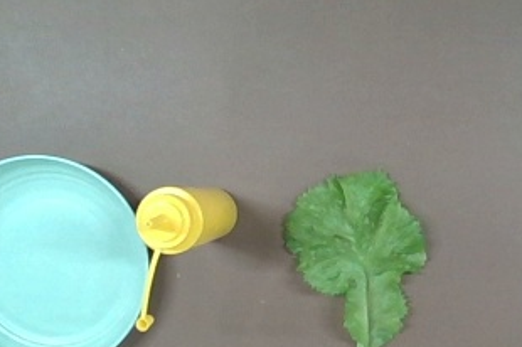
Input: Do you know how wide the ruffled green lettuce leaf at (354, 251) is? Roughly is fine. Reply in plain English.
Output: Maybe 11 centimetres.
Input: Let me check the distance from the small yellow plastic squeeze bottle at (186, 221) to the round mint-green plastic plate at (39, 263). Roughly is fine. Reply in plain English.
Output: Just about 24 centimetres.
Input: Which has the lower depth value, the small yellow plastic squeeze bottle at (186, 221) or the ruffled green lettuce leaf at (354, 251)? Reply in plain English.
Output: The small yellow plastic squeeze bottle, by the look of it.
